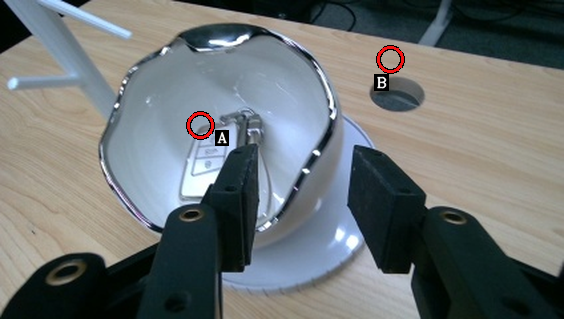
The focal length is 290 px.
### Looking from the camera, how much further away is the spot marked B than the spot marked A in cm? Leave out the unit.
8.4

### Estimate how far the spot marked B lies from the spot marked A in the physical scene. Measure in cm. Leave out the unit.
21.4

